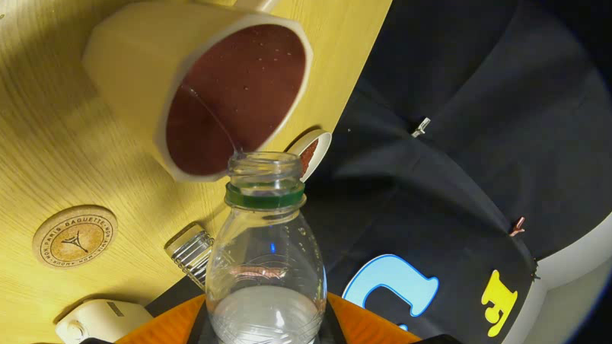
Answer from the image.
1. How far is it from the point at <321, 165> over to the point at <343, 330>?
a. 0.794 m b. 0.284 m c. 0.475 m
a.
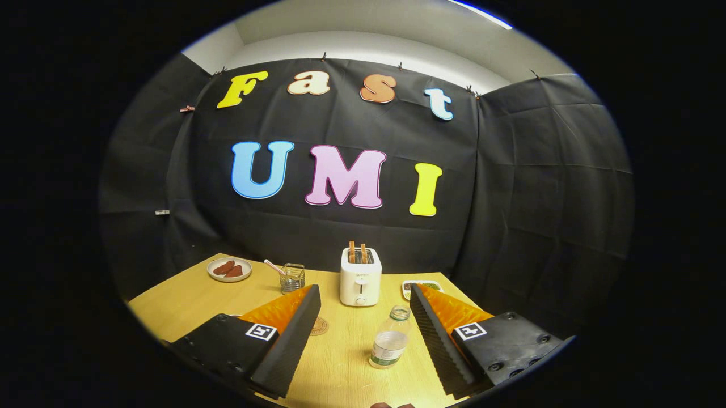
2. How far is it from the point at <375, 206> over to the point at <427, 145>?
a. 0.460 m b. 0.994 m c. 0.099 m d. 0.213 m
a.
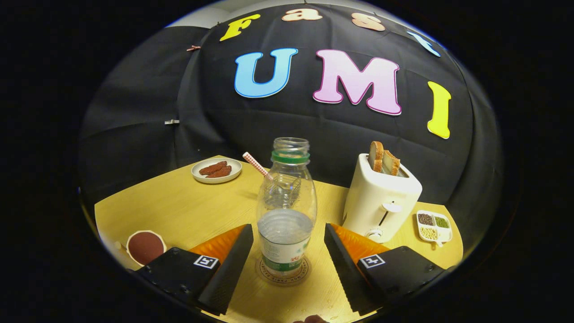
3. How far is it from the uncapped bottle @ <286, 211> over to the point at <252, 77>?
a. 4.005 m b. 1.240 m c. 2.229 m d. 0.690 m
d.
